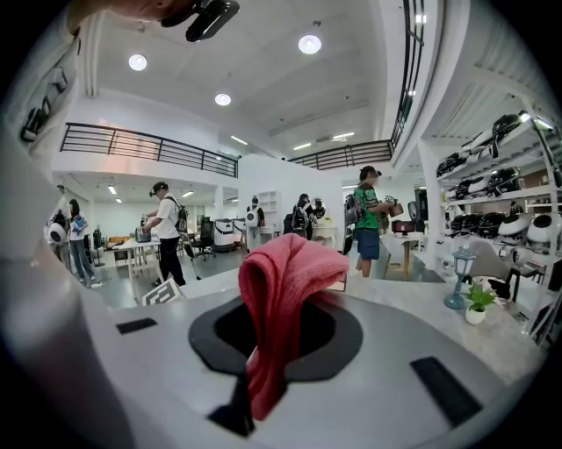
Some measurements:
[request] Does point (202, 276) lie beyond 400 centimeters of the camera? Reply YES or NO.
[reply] NO
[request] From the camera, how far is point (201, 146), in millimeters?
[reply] Roughly 4084 millimeters
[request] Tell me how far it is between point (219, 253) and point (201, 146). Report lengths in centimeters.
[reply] Roughly 391.4 centimeters
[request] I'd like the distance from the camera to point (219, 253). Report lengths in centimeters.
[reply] Roughly 364.6 centimeters
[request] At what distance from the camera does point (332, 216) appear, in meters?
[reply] Roughly 3.286 meters
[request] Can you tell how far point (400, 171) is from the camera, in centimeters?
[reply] Roughly 312.8 centimeters
